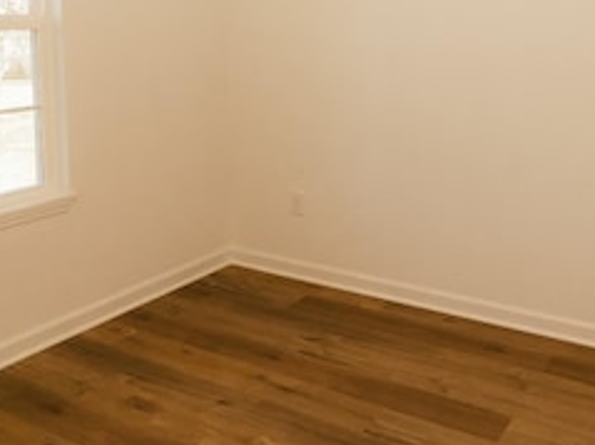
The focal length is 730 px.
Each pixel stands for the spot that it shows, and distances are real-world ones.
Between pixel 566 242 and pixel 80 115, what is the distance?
211 cm

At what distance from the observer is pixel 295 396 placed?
2759 millimetres

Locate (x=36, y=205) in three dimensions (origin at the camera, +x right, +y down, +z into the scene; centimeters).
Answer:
(-105, -8, 301)

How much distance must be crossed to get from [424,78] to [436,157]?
1.19 feet

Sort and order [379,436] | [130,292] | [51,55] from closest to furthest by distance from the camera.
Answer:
[379,436] → [51,55] → [130,292]

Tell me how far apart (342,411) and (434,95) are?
1.41m

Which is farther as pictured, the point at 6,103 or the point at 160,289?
the point at 160,289

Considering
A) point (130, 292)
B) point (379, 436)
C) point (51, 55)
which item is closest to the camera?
point (379, 436)

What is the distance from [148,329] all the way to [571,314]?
1.81 meters

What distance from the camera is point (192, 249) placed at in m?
3.86

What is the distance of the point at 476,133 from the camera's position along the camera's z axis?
124 inches

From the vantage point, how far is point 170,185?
3646 millimetres

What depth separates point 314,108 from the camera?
142 inches

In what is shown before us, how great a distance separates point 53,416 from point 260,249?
1.57m

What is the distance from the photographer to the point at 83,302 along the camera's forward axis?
10.9ft

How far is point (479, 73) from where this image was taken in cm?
308

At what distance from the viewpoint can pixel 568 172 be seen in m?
2.98

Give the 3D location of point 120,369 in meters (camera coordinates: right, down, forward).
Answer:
(-0.68, 0.55, 2.97)

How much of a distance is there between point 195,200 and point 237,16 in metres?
0.98

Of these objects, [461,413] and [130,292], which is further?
[130,292]

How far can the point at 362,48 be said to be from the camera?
3373 millimetres

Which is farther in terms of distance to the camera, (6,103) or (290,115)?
(290,115)

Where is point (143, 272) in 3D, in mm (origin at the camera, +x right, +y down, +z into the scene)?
(-730, 220, 3585)
